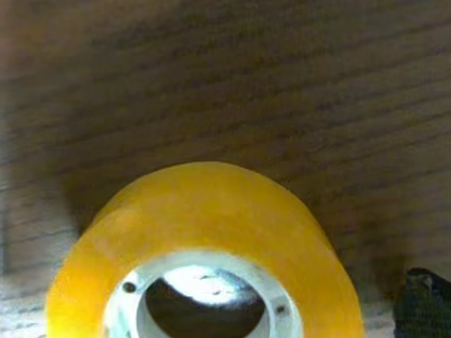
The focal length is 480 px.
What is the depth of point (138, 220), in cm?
8.1
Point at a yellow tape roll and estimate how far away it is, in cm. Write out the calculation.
Position in the image: (203, 215)
Edge pixels: (54, 283), (350, 283)
Apparent size = 350 - 54 = 296 px
Actual size ≈ 5.1 cm
Distance = focal length * actual size / apparent size = 480 * 5.1 / 296 = 8.3 cm
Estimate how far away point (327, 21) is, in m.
0.090
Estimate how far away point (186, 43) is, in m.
0.093
